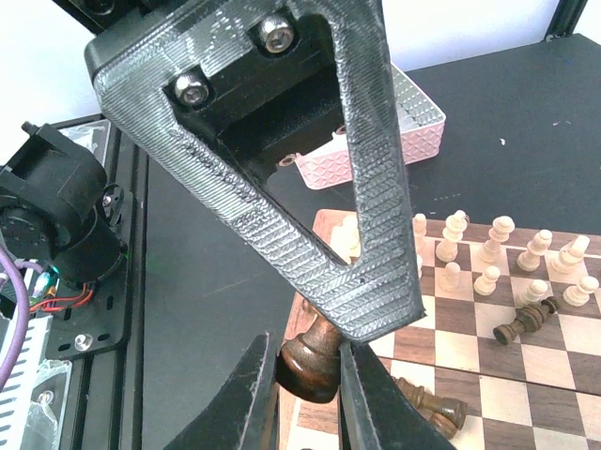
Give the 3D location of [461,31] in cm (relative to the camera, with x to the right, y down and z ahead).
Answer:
(28.4, -33.6, 62.6)

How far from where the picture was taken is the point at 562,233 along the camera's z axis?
13.01 inches

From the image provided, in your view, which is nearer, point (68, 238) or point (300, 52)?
point (300, 52)

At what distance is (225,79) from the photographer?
0.259 feet

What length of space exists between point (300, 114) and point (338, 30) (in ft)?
0.122

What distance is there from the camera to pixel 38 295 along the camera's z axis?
1.188 ft

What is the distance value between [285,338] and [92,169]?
21.4 centimetres

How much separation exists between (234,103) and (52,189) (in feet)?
0.836

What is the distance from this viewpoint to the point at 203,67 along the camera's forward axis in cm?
7.7

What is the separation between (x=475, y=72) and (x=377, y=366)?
0.611 m

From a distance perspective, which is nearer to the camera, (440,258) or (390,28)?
(440,258)

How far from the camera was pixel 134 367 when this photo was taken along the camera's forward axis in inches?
12.44

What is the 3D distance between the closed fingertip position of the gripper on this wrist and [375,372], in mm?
30

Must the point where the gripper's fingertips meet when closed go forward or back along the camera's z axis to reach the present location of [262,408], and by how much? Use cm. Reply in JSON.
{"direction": "back", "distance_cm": 3.4}

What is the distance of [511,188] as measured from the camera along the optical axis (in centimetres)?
40.1

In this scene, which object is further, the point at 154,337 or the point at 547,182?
the point at 547,182

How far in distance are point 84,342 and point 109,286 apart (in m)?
0.057

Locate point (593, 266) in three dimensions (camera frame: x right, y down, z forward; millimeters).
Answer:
(250, 34, 306)

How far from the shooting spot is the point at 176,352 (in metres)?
0.323

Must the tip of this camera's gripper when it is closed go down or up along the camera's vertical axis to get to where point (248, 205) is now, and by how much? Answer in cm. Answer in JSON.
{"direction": "up", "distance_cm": 3.8}

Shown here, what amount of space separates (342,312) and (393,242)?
0.058 ft

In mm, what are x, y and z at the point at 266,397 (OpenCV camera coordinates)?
(-5, 31, 66)

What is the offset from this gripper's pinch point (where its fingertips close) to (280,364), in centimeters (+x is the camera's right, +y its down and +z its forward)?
(-0.7, 0.1, -0.5)

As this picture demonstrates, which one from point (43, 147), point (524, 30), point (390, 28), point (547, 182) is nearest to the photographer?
point (43, 147)

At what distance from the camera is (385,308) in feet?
0.239

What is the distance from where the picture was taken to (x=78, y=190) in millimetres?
293

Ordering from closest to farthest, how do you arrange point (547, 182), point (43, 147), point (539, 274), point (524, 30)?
point (43, 147)
point (539, 274)
point (547, 182)
point (524, 30)
